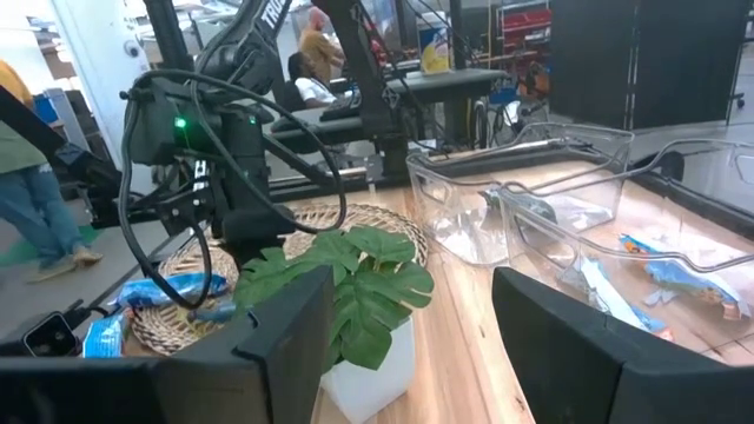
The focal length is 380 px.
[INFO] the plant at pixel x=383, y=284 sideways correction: 0.008 m to the left
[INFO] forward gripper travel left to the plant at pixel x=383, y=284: 0.106 m
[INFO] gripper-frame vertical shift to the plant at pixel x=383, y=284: 0.065 m down
